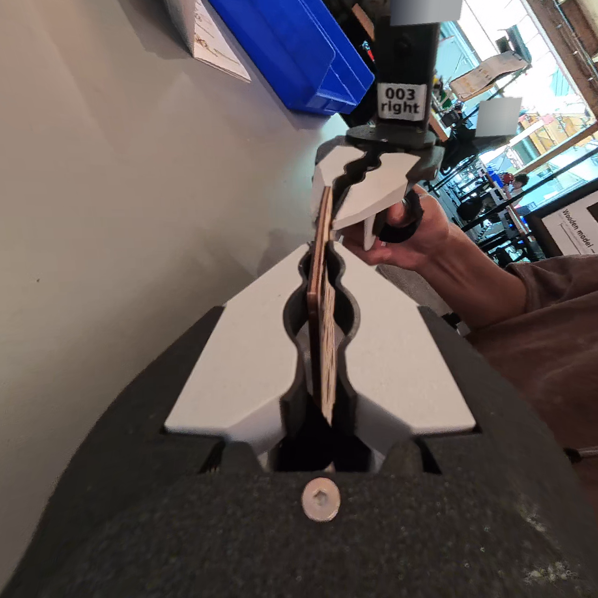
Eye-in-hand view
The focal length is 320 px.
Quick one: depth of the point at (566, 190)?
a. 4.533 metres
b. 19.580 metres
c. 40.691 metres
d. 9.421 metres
a
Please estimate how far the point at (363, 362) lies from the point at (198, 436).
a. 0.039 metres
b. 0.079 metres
a
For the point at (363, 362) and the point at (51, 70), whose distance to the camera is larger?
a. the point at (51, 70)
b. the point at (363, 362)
a
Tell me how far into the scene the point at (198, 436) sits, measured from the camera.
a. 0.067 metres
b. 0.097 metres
a
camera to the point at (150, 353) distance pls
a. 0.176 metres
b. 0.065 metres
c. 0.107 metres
a
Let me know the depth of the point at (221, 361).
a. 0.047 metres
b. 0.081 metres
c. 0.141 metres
b
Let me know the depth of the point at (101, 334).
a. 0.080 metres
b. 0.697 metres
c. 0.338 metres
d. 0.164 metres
d
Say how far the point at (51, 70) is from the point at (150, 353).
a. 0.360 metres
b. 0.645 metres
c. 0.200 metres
c
